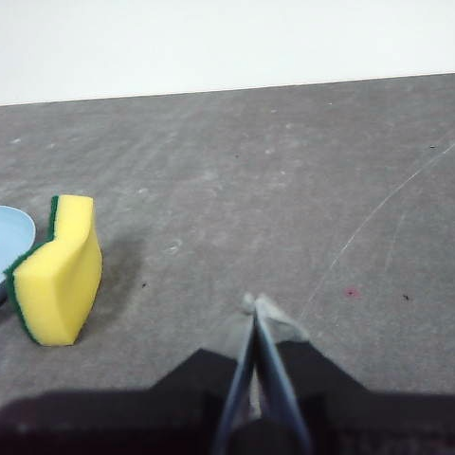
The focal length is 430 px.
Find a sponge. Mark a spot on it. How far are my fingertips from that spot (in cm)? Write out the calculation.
Where the fingertips would meet: pixel (255, 308), depth ≈ 13.4 cm
Sponge: pixel (53, 280), depth ≈ 26.0 cm
Forward = object depth - fingertip depth = 26.0 - 13.4 = 12.6 cm
Right of the fingertips ≈ -12.3 cm
Down from the fingertips ≈ 0.7 cm
Total distance = sqrt(forward^2 + right^2 + down^2) = sqrt(12.6^2 + (-12.3)^2 + 0.7^2) = 17.6 cm
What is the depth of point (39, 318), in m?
0.271
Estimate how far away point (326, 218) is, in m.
0.392
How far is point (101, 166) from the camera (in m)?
0.552
